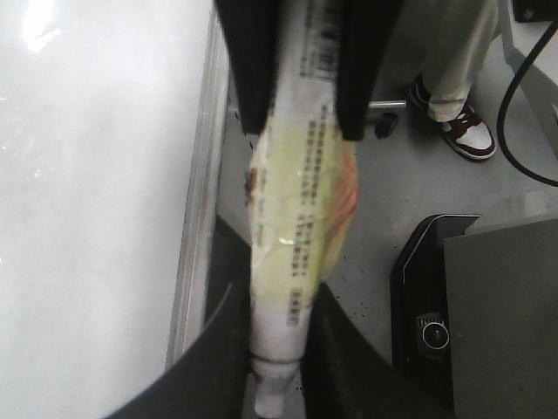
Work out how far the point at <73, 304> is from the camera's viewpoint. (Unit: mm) roughly 198 mm
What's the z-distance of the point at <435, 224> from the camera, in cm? roughly 99.7 cm
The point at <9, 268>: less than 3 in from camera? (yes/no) no
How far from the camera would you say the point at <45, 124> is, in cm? roughly 20.3 cm
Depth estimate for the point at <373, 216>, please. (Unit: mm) roughly 1150 mm
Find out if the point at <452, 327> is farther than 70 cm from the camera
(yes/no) yes
